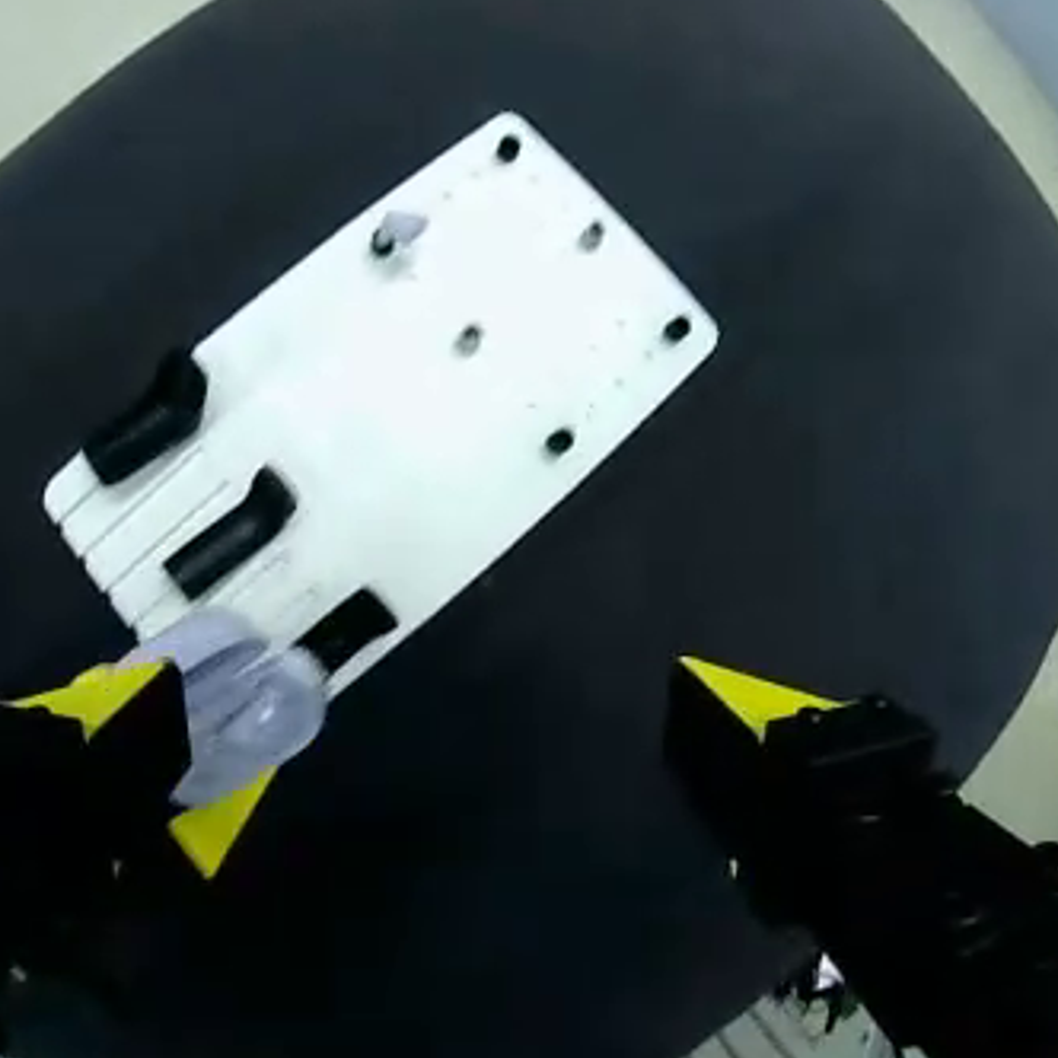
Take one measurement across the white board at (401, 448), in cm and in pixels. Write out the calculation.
True span ≈ 15.7 cm
Edges: (266, 294), (497, 558)
Span in the image = sqrt((497 - 266)^2 + (558 - 294)^2) = 351 px
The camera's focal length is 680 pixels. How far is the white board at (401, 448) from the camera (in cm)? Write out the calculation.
Depth = focal length * true span / span in the image = 680 * 15.7 / 351 = 30.4 cm
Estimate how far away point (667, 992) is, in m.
0.264
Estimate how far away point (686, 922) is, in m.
0.273
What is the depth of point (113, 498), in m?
0.276
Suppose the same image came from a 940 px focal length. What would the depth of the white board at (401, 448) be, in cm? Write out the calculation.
Depth = focal length * true span / span in the image = 940 * 15.7 / 351 = 42.0 cm
